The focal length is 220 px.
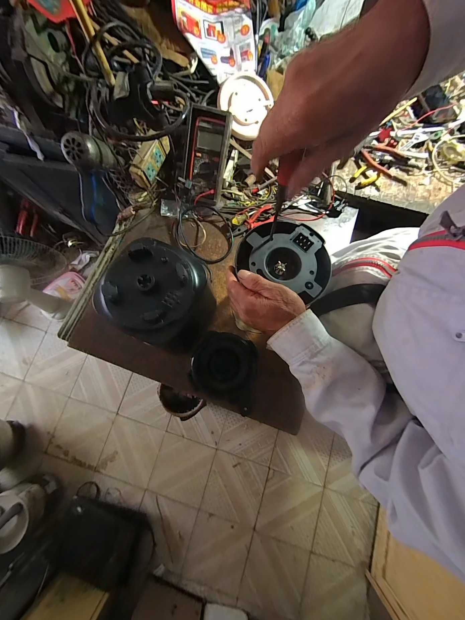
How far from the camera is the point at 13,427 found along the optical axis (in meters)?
1.131

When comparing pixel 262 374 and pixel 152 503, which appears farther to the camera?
pixel 152 503

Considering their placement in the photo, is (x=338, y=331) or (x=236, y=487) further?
(x=236, y=487)

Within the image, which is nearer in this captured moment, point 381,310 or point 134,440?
point 381,310

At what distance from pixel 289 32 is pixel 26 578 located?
80.68 inches

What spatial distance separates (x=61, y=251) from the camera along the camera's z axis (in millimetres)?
1373

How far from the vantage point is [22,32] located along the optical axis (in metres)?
0.453

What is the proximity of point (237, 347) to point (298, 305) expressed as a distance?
0.859 ft

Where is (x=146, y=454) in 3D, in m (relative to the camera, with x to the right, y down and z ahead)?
(-0.429, 0.717, 1.110)

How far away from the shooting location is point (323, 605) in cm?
87.7

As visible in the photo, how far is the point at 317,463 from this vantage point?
116.5cm

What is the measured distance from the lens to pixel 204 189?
0.599 m

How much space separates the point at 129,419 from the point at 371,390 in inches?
49.30

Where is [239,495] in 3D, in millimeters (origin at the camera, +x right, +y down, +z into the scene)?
(31, 877, 1059)

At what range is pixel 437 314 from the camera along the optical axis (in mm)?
200

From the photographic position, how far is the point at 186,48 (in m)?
0.570

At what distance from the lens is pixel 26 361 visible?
4.153ft

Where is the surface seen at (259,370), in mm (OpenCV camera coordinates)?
(65, 147, 542)

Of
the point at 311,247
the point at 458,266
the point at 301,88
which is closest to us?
the point at 301,88

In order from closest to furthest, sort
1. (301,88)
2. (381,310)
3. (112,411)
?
1. (301,88)
2. (381,310)
3. (112,411)

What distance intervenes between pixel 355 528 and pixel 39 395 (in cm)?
175.5

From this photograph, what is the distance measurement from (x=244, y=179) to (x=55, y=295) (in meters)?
1.270

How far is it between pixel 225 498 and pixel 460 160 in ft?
5.058
